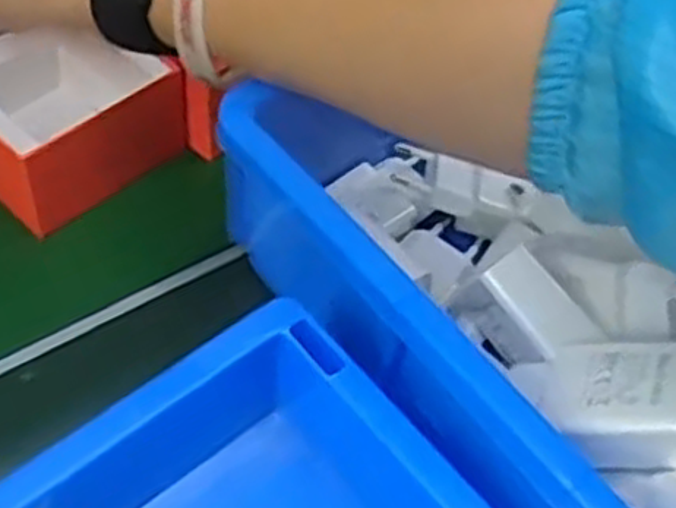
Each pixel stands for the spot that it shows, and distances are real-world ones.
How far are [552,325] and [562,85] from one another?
100 mm

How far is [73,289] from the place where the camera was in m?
0.463

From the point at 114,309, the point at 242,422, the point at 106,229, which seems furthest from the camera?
the point at 106,229

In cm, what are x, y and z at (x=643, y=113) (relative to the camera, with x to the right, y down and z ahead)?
(8.1, -3.8, 26.1)

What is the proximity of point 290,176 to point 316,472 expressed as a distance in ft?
0.361

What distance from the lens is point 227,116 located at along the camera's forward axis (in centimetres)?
35.2

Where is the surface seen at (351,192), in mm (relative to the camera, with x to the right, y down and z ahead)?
(6, -28, 433)

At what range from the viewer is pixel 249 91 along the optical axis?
35.6 centimetres

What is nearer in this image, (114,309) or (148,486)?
(148,486)

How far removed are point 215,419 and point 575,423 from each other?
0.415ft

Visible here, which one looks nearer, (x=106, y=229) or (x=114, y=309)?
(x=114, y=309)

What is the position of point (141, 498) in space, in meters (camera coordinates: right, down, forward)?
(-0.068, 0.084, 0.347)

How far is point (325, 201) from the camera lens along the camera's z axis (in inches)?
13.31

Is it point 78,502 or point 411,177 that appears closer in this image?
point 78,502

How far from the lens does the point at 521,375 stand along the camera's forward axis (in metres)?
0.340

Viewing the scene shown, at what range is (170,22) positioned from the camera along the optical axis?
352 mm

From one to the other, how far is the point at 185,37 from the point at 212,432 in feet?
0.469

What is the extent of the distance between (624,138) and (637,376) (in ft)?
0.263

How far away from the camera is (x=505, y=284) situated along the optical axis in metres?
0.352

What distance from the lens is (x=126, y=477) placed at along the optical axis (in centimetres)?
34.6

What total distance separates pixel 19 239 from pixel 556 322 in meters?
0.251

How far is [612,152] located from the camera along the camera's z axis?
0.278 metres

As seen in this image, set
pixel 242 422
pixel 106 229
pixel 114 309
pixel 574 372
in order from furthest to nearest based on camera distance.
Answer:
pixel 106 229
pixel 114 309
pixel 242 422
pixel 574 372
